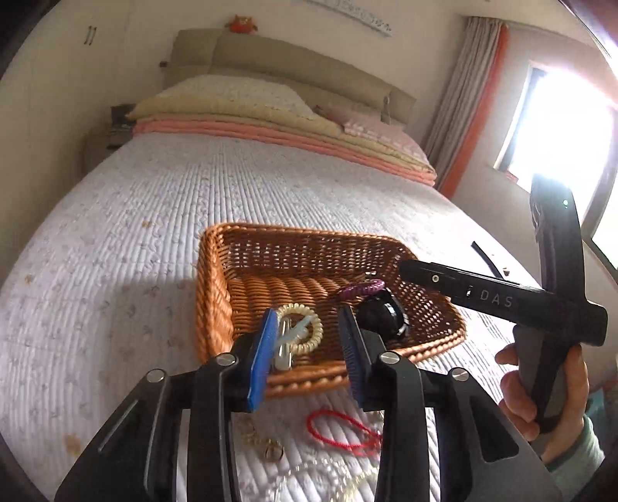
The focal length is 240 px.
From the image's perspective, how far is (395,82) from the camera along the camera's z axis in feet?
5.041

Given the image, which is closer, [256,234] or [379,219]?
[256,234]

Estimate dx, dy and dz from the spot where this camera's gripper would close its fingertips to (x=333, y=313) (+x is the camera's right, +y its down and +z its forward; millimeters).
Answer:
(28, 30, 132)

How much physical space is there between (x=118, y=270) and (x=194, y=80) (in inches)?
40.02

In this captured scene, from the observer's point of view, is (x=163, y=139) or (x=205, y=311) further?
(x=163, y=139)

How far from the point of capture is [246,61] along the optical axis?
3.570ft

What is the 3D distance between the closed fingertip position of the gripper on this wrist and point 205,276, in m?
0.106

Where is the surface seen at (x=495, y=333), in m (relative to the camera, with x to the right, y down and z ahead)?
(0.375, 0.155, 0.351)

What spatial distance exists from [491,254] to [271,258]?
817mm

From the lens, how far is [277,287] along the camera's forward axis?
0.891 ft

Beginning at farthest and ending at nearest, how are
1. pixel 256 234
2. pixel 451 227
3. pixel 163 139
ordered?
pixel 451 227, pixel 163 139, pixel 256 234

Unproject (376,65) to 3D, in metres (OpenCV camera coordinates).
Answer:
(0.547, -1.539, 1.411)

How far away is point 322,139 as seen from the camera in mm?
1042

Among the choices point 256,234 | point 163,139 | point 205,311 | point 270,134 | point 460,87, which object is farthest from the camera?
point 460,87

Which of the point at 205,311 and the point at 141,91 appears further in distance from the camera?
the point at 141,91

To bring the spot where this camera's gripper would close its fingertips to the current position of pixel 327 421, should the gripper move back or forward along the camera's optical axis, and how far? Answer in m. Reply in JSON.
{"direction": "forward", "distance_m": 0.044}

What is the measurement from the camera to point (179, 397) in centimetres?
6.3

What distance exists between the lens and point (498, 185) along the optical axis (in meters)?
1.436

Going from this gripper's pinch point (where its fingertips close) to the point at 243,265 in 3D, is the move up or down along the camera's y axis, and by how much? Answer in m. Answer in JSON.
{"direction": "up", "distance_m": 0.023}

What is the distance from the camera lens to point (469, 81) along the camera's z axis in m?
1.351

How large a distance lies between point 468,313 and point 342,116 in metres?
1.121

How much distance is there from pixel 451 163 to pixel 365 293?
2085mm

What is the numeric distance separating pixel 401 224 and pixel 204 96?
90.7 cm

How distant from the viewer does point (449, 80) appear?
5.157 ft

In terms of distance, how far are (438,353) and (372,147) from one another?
1.190 metres

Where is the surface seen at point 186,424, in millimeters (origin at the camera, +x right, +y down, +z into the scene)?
(-96, 132, 132)

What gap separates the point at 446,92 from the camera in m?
1.636
